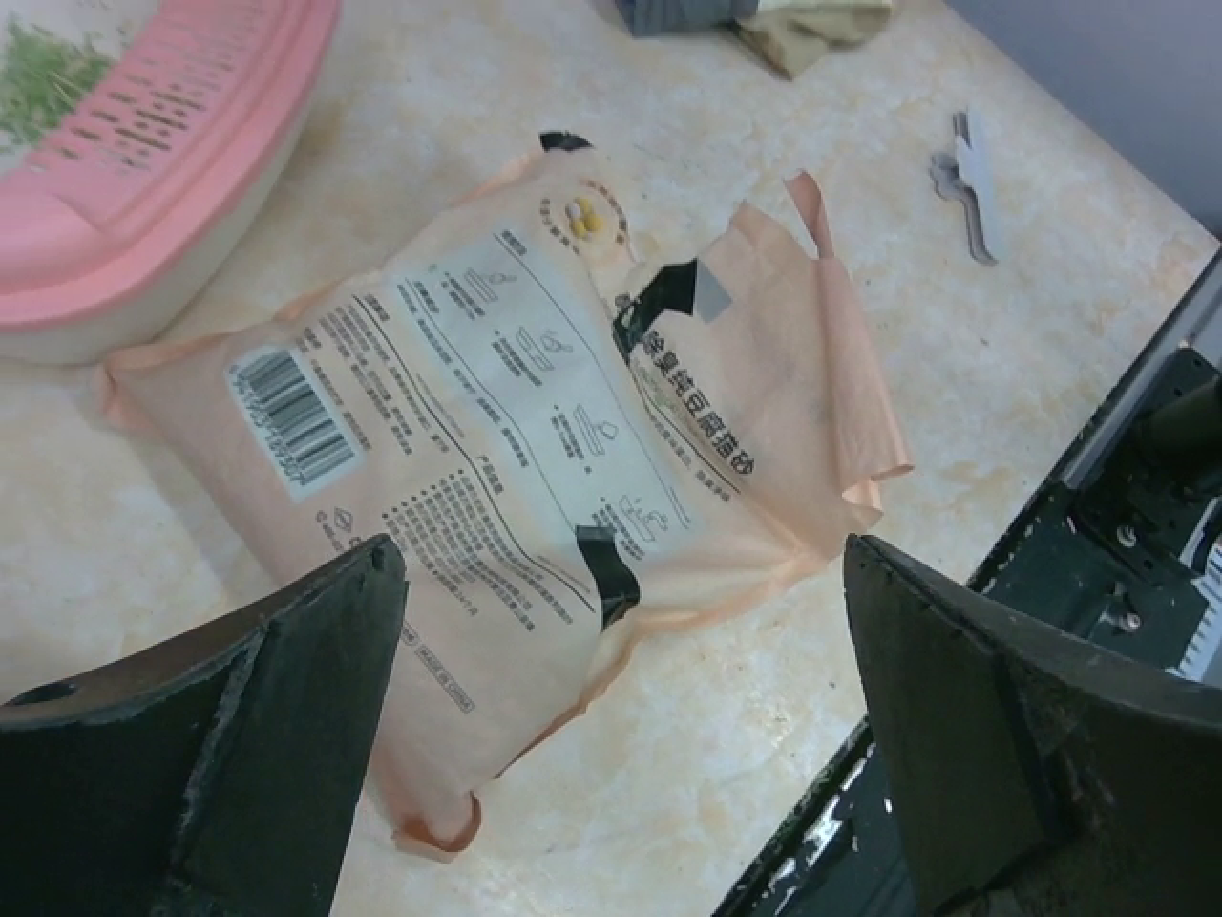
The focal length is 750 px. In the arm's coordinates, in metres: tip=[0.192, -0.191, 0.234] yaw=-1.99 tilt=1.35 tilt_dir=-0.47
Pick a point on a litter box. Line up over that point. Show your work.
Litter box: at (134, 199)
Going straight down, the gripper lands at: (544, 693)
Offset right in the picture ~ -0.176 m
Offset up in the picture ~ 0.170 m
Picture right, in the arm's axes = (cos(yaw), sin(yaw)) = (cos(-1.99), sin(-1.99)) = (-0.407, -0.913)
Picture up, in the arm's axes = (-sin(yaw), cos(yaw)) = (0.913, -0.407)
Move = offset right * picture right + offset up * picture up = -0.176 * (-0.407, -0.913) + 0.170 * (0.913, -0.407) = (0.227, 0.091) m
Target = tip + move = (0.192, -0.191) + (0.227, 0.091) = (0.419, -0.100) m
Distance to move = sqrt(0.227**2 + 0.091**2) = 0.245 m
Lined up already (within 0.02 m)? 0.245 >= 0.02, so no
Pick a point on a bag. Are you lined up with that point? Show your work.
Bag: at (600, 467)
Going straight down, the gripper lands at: (544, 693)
Offset right in the picture ~ 0.020 m
Offset up in the picture ~ 0.098 m
Picture right, in the arm's axes = (cos(yaw), sin(yaw)) = (cos(-1.99), sin(-1.99)) = (-0.407, -0.913)
Picture up, in the arm's axes = (-sin(yaw), cos(yaw)) = (0.913, -0.407)
Move = offset right * picture right + offset up * picture up = 0.020 * (-0.407, -0.913) + 0.098 * (0.913, -0.407) = (0.081, -0.058) m
Target = tip + move = (0.192, -0.191) + (0.081, -0.058) = (0.273, -0.249) m
Distance to move = sqrt(0.081**2 + (-0.058)**2) = 0.100 m
Lined up (within 0.02 m)? 0.100 >= 0.02, so no
